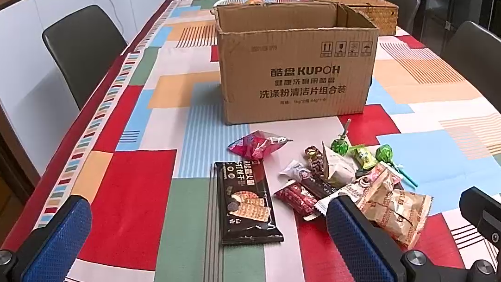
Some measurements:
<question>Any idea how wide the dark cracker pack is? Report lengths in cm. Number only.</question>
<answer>5.8</answer>
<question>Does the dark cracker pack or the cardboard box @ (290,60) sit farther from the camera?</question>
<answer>cardboard box</answer>
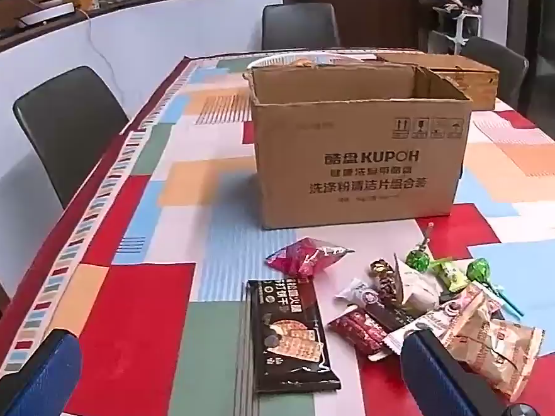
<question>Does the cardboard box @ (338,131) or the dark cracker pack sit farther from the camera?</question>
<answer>cardboard box</answer>
